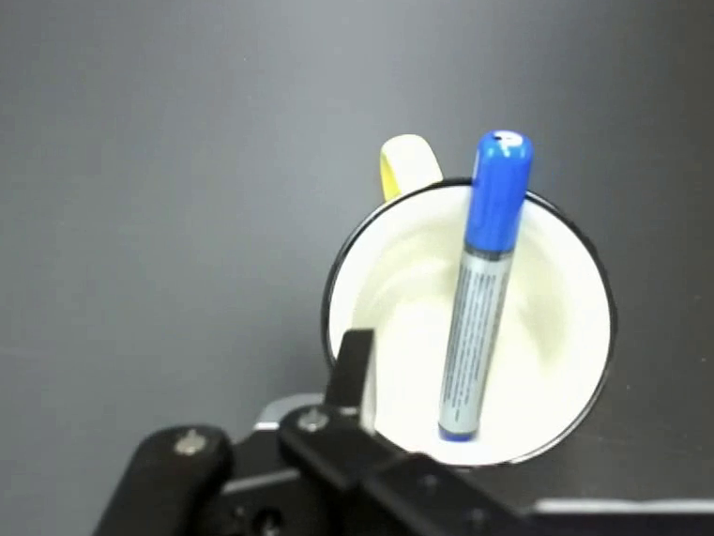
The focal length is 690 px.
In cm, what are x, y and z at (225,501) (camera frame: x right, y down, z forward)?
(-2.0, 3.6, 10.9)

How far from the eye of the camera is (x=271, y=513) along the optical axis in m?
0.116

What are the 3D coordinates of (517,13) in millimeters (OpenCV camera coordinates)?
(80, -127, 339)

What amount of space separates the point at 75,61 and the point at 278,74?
9.4 centimetres

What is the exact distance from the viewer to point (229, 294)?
31.2 centimetres

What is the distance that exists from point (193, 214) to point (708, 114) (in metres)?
0.251

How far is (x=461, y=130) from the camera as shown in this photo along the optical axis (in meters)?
0.325

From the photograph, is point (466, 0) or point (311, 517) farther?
point (466, 0)

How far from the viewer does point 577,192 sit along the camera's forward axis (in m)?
0.316

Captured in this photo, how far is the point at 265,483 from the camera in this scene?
4.44 inches

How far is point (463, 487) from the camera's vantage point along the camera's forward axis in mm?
90

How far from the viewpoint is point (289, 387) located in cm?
30.1

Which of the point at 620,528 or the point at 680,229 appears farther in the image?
the point at 680,229

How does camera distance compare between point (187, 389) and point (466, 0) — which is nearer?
point (187, 389)

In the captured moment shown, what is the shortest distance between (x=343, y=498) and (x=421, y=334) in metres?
0.126

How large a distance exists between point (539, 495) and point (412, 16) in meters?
0.233

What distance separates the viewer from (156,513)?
0.095 m

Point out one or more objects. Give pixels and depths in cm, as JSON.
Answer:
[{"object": "pen", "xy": [476, 329], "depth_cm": 19.4}]
